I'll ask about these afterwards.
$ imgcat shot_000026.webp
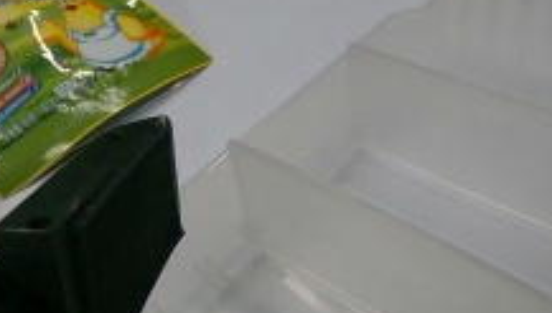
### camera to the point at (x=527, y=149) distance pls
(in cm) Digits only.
20.7

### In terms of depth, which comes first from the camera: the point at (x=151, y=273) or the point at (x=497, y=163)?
point at (x=151, y=273)

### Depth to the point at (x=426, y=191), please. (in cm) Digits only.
24.8

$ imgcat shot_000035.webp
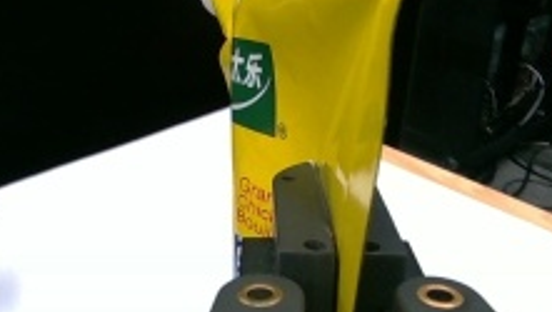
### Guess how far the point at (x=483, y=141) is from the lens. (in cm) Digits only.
170.8

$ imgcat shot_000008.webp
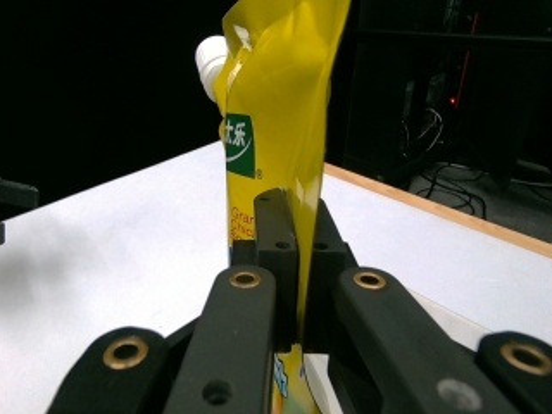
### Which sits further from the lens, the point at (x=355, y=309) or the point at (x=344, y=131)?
point at (x=344, y=131)

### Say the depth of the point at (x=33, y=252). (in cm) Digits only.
45.7

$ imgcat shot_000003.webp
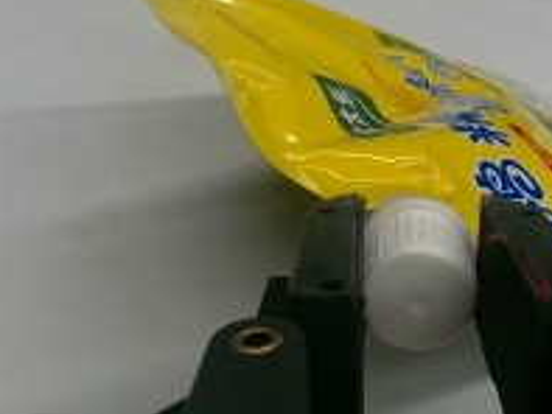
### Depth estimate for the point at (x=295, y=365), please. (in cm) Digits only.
6.5

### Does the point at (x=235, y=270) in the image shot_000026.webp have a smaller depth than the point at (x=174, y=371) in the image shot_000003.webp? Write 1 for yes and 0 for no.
0

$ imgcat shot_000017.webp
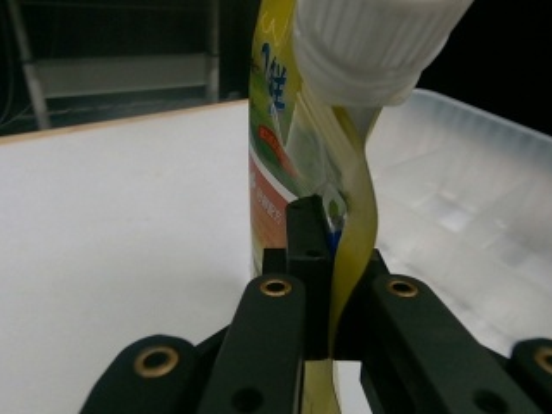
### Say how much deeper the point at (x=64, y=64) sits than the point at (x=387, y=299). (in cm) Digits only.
133.7

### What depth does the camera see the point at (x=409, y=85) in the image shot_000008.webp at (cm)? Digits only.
165.3

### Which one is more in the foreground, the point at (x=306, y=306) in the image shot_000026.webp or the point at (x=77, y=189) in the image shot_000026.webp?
point at (x=77, y=189) in the image shot_000026.webp

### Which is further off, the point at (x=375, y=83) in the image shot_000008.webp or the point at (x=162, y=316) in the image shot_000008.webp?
point at (x=375, y=83) in the image shot_000008.webp

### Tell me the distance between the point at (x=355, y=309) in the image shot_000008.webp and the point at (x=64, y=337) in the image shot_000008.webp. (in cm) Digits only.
36.4

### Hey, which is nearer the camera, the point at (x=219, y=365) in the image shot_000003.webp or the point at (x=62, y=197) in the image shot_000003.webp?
point at (x=219, y=365) in the image shot_000003.webp

